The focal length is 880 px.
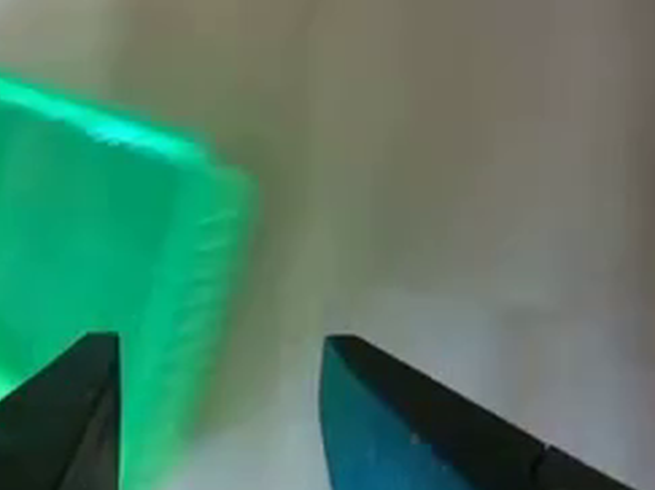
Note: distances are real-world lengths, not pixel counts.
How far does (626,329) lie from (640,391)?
1.4 cm

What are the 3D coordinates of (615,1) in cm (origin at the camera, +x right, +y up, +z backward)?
(6.2, 5.4, -20.8)

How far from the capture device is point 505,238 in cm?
22.0

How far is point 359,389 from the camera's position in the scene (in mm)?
93

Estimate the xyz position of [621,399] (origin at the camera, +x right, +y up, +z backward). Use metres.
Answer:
(0.064, -0.035, -0.213)

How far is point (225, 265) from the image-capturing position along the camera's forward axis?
0.804 ft

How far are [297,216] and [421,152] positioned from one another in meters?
0.037

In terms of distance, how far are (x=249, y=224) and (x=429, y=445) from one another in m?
0.168

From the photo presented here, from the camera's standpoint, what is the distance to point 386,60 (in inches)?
8.92

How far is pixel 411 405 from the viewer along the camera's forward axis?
8.7cm

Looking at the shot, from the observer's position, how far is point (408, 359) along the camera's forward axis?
0.230 metres

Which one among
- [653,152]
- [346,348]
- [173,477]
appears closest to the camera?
[346,348]

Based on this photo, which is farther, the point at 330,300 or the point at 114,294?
the point at 114,294

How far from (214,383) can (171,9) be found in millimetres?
109

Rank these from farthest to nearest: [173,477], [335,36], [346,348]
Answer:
[173,477] → [335,36] → [346,348]

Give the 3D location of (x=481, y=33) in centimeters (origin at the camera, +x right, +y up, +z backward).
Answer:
(3.5, 5.1, -21.8)

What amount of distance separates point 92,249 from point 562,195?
134 millimetres

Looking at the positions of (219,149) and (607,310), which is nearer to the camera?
(607,310)

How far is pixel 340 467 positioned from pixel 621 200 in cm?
13.2

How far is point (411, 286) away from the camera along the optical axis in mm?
229

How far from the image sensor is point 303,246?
0.238 m

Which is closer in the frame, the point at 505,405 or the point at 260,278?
the point at 505,405

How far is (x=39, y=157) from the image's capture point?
26.6 centimetres
